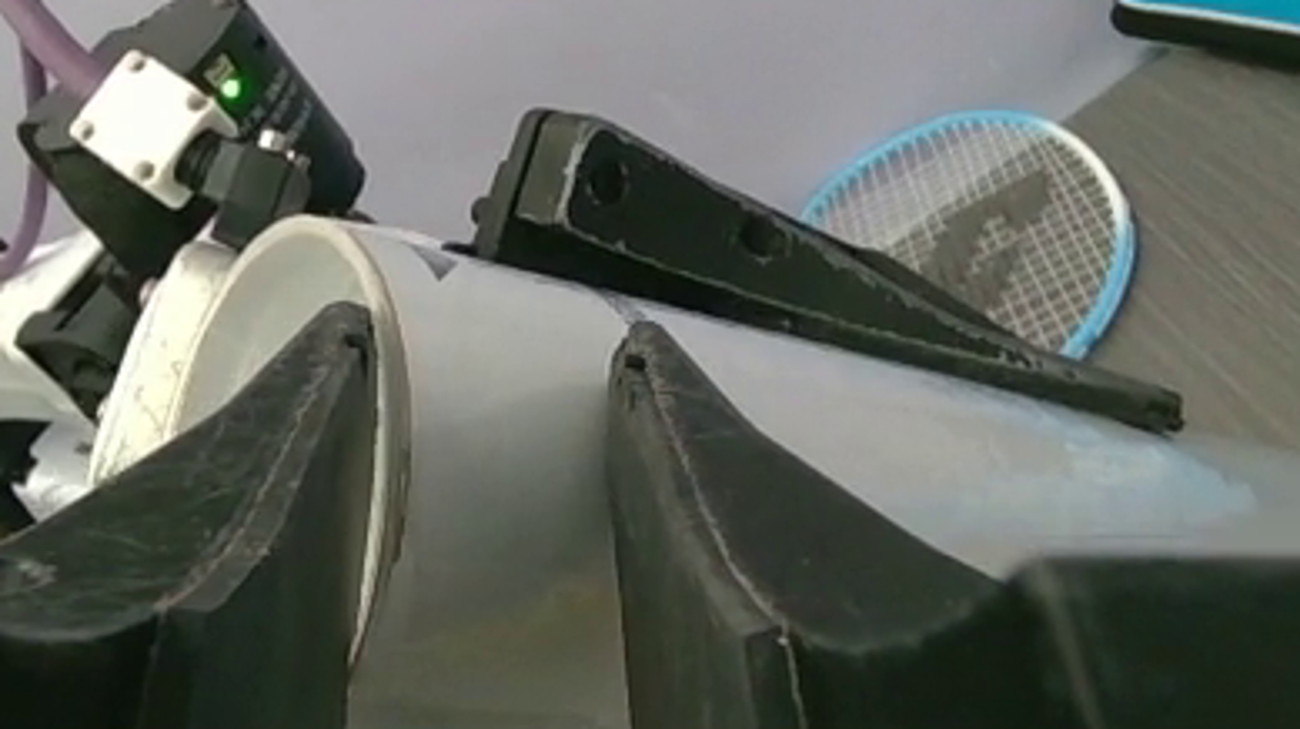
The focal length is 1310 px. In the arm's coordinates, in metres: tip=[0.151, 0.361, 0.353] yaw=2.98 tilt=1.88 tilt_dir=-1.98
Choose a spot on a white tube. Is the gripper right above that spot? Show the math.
White tube: pixel (489, 673)
Where the gripper would land: (488, 347)
Offset right in the image ~ -0.017 m
Offset up in the image ~ -0.022 m
Image right, in the arm's axes = (cos(yaw), sin(yaw)) = (cos(2.98), sin(2.98)) = (-0.987, 0.161)
Image up, in the arm's axes = (-sin(yaw), cos(yaw)) = (-0.161, -0.987)
Move = offset right * image right + offset up * image up = -0.017 * (-0.987, 0.161) + (-0.022) * (-0.161, -0.987) = (0.020, 0.019) m
Goal = tip + move = (0.151, 0.361) + (0.020, 0.019) = (0.171, 0.380) m
Length of the move = sqrt(0.020**2 + 0.019**2) = 0.028 m
Lined up (within 0.02 m)? 0.028 >= 0.02, so no
